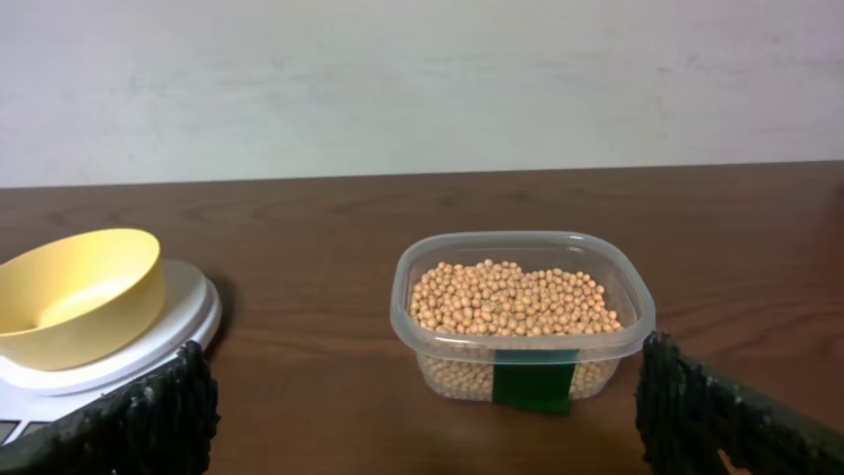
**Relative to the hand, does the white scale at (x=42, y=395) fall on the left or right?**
For the white scale at (x=42, y=395), it's left.

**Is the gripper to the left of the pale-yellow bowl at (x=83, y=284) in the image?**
No.

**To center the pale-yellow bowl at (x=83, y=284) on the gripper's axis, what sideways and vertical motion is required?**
It's 26.7 centimetres left and 10.4 centimetres down in the gripper's frame.

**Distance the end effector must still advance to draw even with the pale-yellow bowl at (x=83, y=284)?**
21.6 centimetres more.

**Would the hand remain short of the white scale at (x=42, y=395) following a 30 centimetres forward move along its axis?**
No.

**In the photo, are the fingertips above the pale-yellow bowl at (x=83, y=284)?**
No.

